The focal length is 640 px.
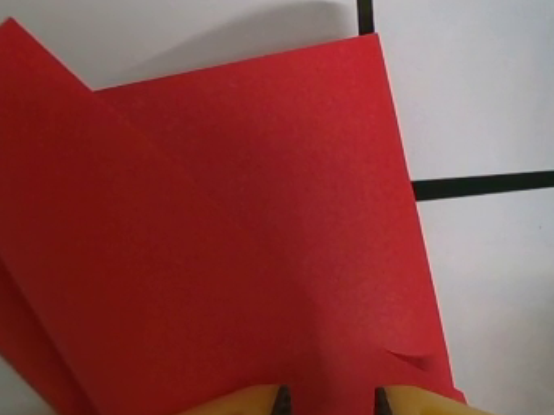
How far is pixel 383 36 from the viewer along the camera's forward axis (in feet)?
0.379

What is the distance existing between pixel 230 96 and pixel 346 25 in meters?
0.029

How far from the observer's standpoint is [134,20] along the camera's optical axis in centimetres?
8.8

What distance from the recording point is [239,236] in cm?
9.5

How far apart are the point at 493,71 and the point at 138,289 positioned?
91 millimetres

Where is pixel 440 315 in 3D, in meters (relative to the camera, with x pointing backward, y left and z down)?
(-0.124, -0.032, 0.021)

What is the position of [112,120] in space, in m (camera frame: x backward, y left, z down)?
(-0.085, 0.021, -0.012)

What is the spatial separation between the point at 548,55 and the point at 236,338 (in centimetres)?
10.5

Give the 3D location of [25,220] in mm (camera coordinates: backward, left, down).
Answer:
(-79, 30, 1)

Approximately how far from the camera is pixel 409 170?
4.68 inches

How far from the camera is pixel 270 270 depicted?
0.097 meters

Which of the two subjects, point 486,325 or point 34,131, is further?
point 486,325

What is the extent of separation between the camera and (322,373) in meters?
0.102

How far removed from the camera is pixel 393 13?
117 mm

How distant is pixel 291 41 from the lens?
103 millimetres

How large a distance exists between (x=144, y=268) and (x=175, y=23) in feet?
0.114

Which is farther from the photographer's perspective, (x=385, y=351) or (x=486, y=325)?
(x=486, y=325)

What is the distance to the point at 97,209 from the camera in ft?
0.276

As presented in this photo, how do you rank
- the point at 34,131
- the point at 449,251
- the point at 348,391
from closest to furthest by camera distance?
1. the point at 34,131
2. the point at 348,391
3. the point at 449,251

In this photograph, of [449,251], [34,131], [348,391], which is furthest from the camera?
[449,251]

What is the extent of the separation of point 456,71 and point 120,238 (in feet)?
0.254

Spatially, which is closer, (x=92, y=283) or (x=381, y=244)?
(x=92, y=283)
